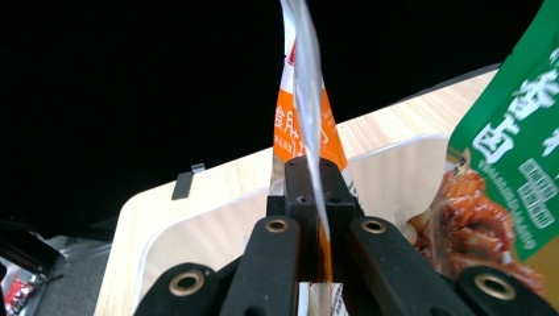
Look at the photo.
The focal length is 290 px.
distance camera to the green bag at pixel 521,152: 142 millimetres.
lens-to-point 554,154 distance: 127 millimetres.
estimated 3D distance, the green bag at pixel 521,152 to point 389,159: 82 millimetres.
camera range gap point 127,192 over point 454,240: 836 millimetres.
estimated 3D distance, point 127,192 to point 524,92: 1101 millimetres.
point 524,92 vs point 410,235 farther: Point 410,235.
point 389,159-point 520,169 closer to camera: Point 520,169.
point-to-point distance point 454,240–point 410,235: 75 millimetres.
